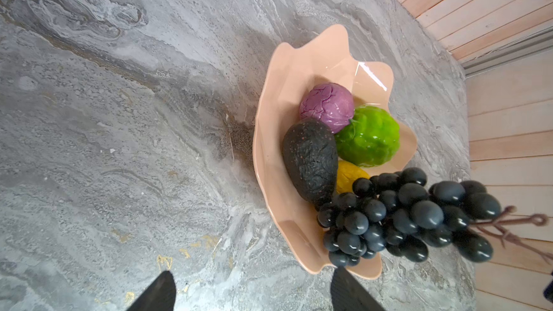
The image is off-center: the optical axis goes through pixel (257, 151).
Prompt: Please provide the x, y, z coordinates, in centimetres, of the avocado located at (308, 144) in a frame centered at the closed fingertips of the gripper and aligned with the camera (x right, y down, z forward).
Response: [5.5, -6.4, 11.4]

